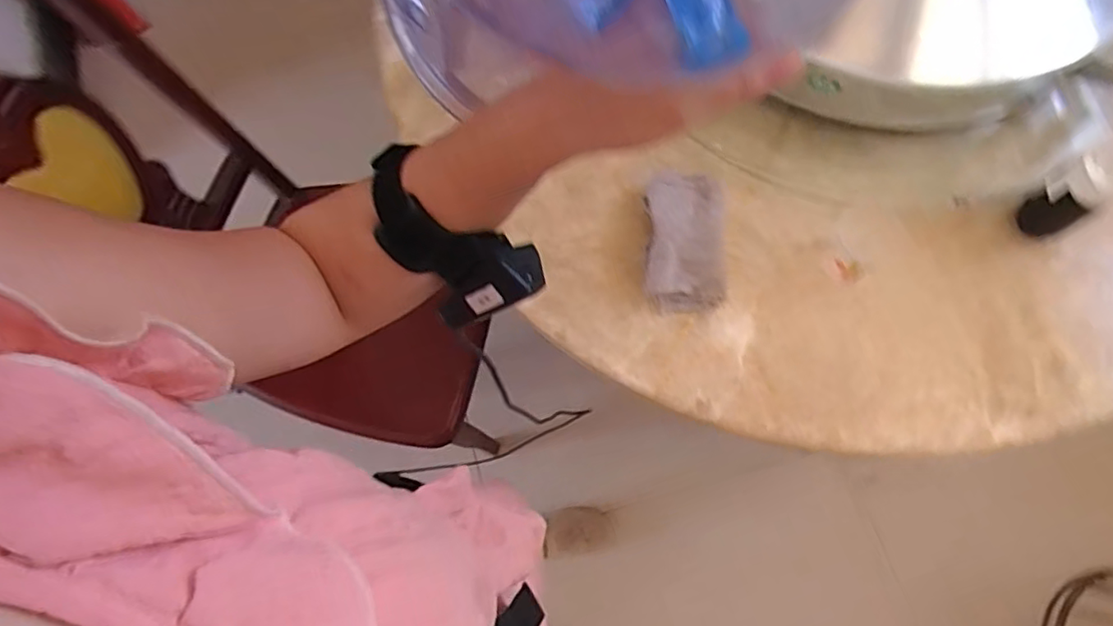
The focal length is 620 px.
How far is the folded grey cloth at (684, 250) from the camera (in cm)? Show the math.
Opposite edges: (682, 173), (685, 312)
Actual size ≈ 15.8 cm
Size in pixels = √((685 - 682)² + (312 - 173)²) = 139 px
Depth = focal length × actual size / size in pixels = 620 × 15.8 / 139 = 70.5 cm
